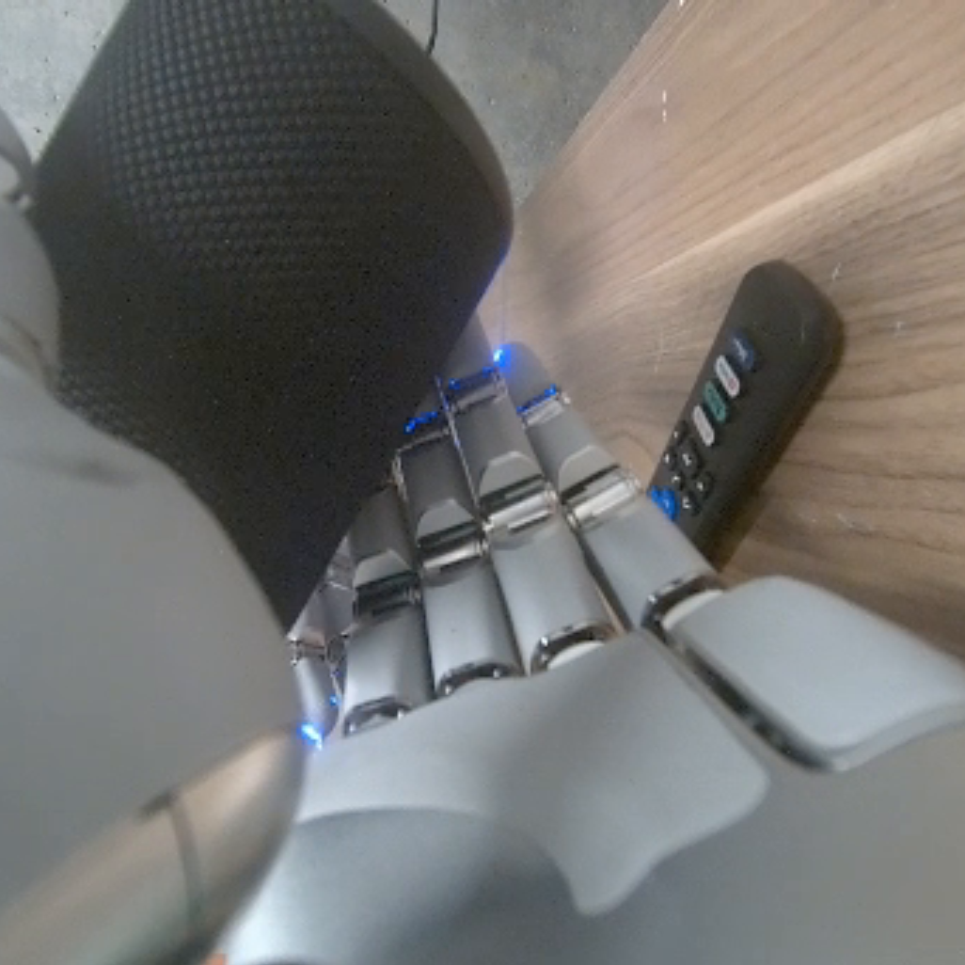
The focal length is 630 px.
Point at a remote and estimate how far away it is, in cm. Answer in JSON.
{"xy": [768, 362], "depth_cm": 19.2}
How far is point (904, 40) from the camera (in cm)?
16.4
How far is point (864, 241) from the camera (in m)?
0.177
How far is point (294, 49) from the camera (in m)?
0.077
